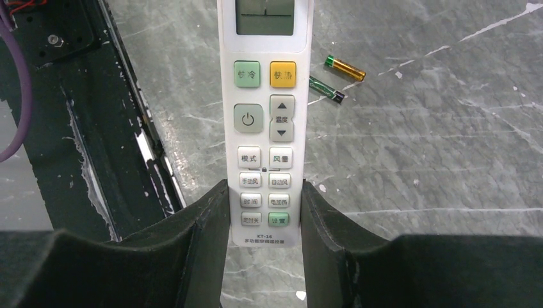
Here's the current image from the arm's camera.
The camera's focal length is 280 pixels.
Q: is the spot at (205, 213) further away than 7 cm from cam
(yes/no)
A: Yes.
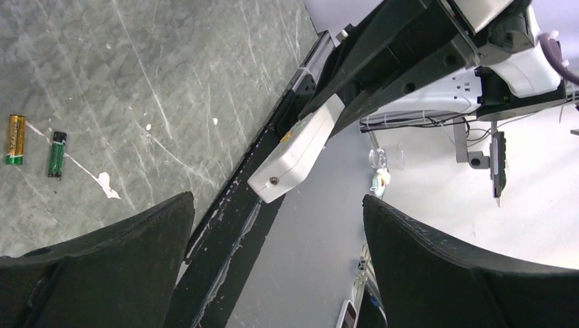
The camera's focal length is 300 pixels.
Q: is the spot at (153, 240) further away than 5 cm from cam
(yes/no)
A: Yes.
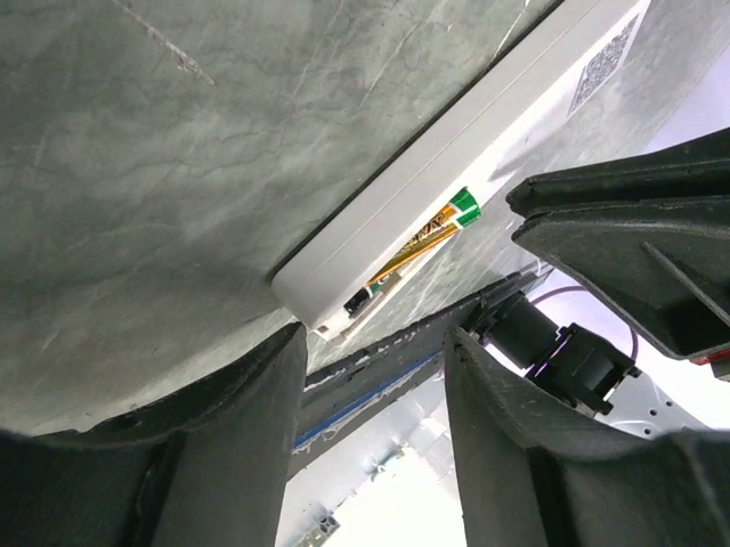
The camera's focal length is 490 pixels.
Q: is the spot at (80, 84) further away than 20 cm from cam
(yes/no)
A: No.
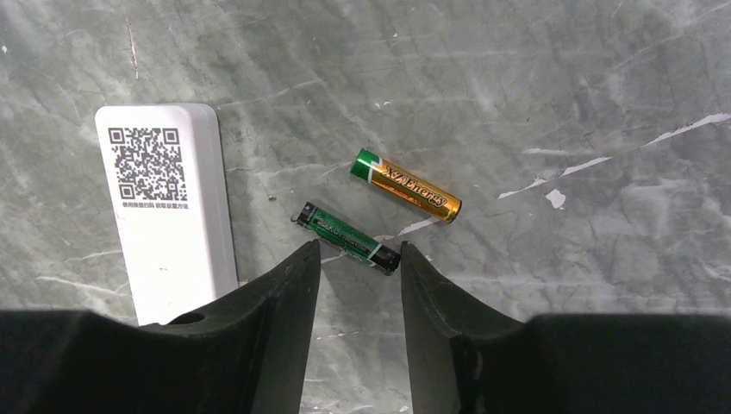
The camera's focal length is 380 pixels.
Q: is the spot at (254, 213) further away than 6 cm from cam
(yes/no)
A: Yes.
